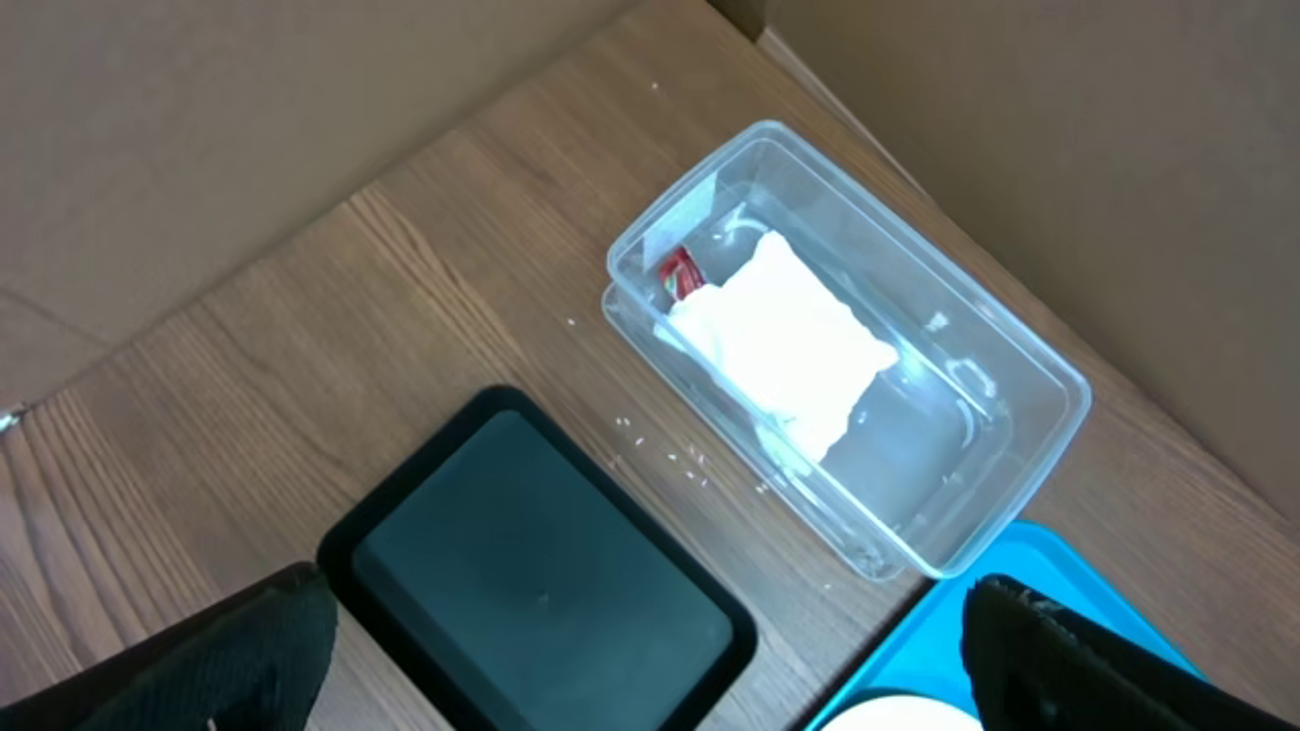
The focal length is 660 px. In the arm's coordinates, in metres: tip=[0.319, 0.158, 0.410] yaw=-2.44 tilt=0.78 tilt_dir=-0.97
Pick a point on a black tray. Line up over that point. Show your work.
Black tray: pixel (553, 620)
Going straight down, the gripper lands at: (592, 588)
Gap right in the image ≈ -0.027 m
Gap up in the image ≈ -0.022 m
Image right, in the arm's axes = (cos(yaw), sin(yaw)) = (cos(-2.44), sin(-2.44)) = (-0.764, -0.645)
Image up, in the arm's axes = (-sin(yaw), cos(yaw)) = (0.645, -0.764)
Move = gap right × image right + gap up × image up = -0.027 × (-0.764, -0.645) + (-0.022) × (0.645, -0.764) = (0.006, 0.034) m
Target = tip + move = (0.319, 0.158) + (0.006, 0.034) = (0.325, 0.192) m
Length of the move = √(0.006² + 0.034²) = 0.035 m
Lined up before the move (within 0.02 m)? 0.035 ≥ 0.02, so no
